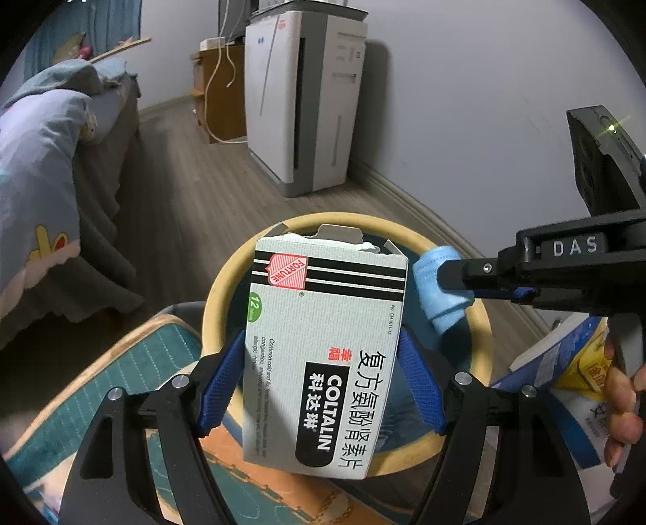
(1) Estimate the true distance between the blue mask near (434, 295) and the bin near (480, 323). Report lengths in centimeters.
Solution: 9.9 centimeters.
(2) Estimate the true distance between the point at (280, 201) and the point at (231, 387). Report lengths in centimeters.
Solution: 69.9 centimeters.
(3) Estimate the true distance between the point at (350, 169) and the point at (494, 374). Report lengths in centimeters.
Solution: 78.7 centimeters.
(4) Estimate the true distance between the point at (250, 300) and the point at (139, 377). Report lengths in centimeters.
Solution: 16.5 centimeters.
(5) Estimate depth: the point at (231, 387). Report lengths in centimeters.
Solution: 8.9 centimeters.
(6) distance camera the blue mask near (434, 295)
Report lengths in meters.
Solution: 0.150 meters.
